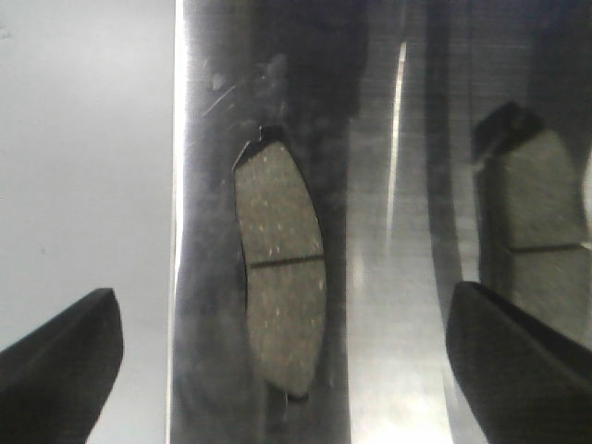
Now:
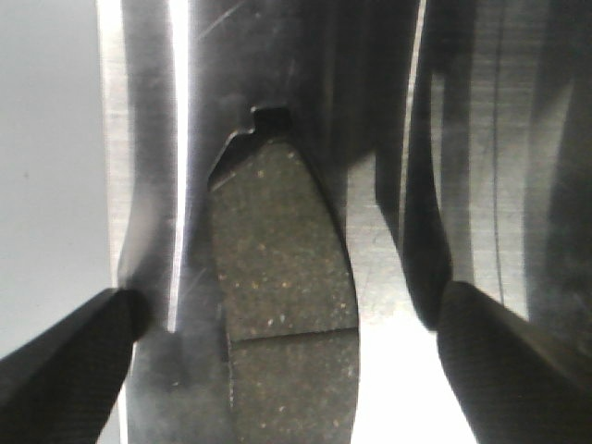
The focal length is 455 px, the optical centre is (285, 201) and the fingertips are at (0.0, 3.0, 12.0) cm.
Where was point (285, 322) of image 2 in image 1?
[279, 251]
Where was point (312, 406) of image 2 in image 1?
[297, 310]
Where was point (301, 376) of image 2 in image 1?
[290, 289]
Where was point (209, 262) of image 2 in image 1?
[232, 222]
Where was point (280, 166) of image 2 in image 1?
[276, 154]
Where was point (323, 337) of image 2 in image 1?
[303, 261]
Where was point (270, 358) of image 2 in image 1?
[270, 276]
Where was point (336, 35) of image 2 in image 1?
[308, 87]
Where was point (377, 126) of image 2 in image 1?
[333, 137]
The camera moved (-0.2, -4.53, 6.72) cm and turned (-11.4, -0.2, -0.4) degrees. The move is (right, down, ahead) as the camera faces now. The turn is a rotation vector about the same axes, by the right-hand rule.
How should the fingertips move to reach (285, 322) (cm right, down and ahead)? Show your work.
Match in image 1: (279, 251)
Lens distortion: small
Without the rotation = (279, 251) rotated by (11.4, 0.2, 0.4) degrees = (281, 160)
Disparity in y = 160 - 322 = -162 px
Pixels from centre = 160 - 201 = -41 px
Depth = (focal length · move down - pixels from centre · move ahead) / disparity = (455 · (-4.53) - (-41) · 6.72) / (-162) = (-2061.15 - (-275.52)) / (-162) = -1785.63 / (-162) = 11.0 cm
Right of the camera = (x - centre x) · depth / focal length = (285 - 285) · 11.0 / 455 = 0.0 cm
Down from the camera = (y - centre y) · depth / focal length = (322 - 201) · 11.0 / 455 = 2.9 cm
From the fingertips = (right, down, depth) - fingertips = (0.0, 2.9, 11.0) - (0.0, 3.0, 12.0) = (0.0, -0.1, -1.0) cm
Between the fingers? yes
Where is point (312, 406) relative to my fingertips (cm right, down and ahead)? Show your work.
Match in image 1: (297, 310)
Lens distortion: small
Without the rotation = (297, 310) rotated by (11.4, 0.2, 0.4) degrees = (298, 218)
Disparity in y = 218 - 406 = -188 px
Pixels from centre = 218 - 201 = 17 px
Depth = (focal length · move down - pixels from centre · move ahead) / disparity = (455 · (-4.53) - 17 · 6.72) / (-188) = (-2061.15 - 114.24) / (-188) = -2175.39 / (-188) = 11.6 cm
Right of the camera = (x - centre x) · depth / focal length = (312 - 285) · 11.6 / 455 = 0.7 cm
Down from the camera = (y - centre y) · depth / focal length = (406 - 201) · 11.6 / 455 = 5.2 cm
From the fingertips = (right, down, depth) - fingertips = (0.7, 5.2, 11.6) - (0.0, 3.0, 12.0) = (0.7, 2.2, -0.4) cm
Between the fingers? maybe
